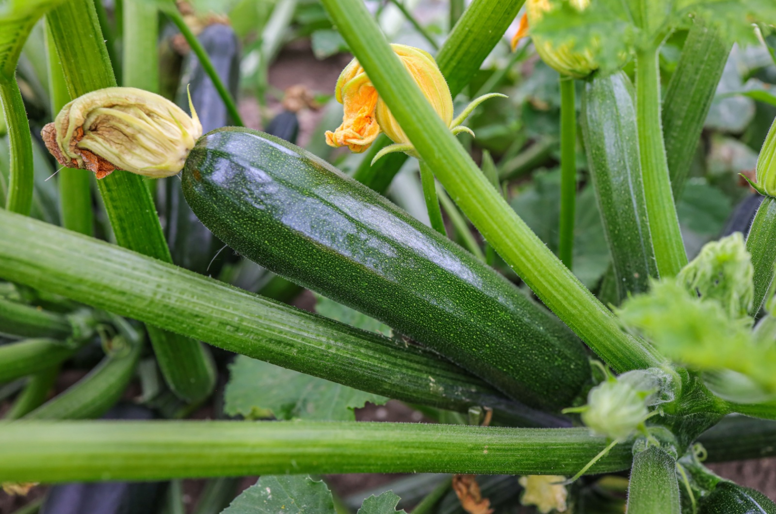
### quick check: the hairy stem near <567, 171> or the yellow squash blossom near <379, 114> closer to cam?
That would be the yellow squash blossom.

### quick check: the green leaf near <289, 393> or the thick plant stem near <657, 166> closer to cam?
That would be the thick plant stem.

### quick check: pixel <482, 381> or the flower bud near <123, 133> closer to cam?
That would be the flower bud near <123, 133>.

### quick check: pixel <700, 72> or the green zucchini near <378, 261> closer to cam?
That would be the green zucchini near <378, 261>.

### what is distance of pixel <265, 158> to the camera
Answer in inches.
17.4 in from the camera.

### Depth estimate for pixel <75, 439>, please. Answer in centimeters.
Somewhere near 31.6 cm.

